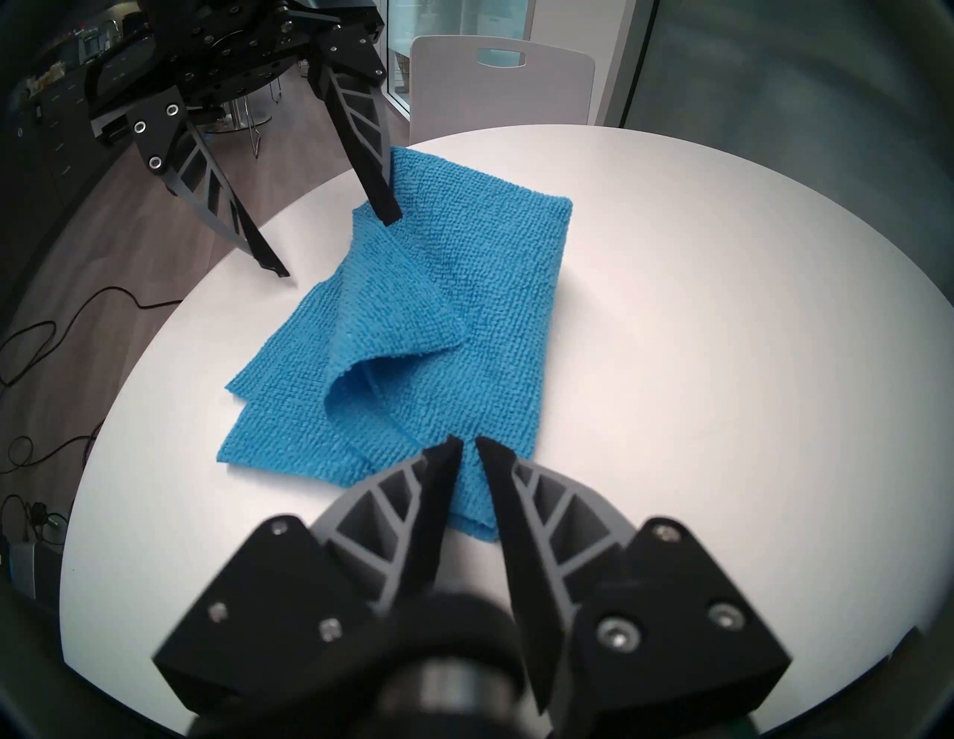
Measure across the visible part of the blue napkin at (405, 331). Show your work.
True span ≈ 11.0 cm
Endpoints: (301, 301), (544, 373)
Span in pixels = √((544 − 301)² + (373 − 301)²) = 253 px
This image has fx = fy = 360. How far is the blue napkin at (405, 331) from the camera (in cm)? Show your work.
Depth = focal length × true span / span in pixels = 360 × 11.0 / 253 = 15.7 cm
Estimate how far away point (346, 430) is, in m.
0.11
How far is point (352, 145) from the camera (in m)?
0.17
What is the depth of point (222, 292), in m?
0.16
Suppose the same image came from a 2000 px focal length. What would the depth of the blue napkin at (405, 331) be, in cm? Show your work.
Depth = focal length × true span / span in pixels = 2000 × 11.0 / 253 = 87.0 cm
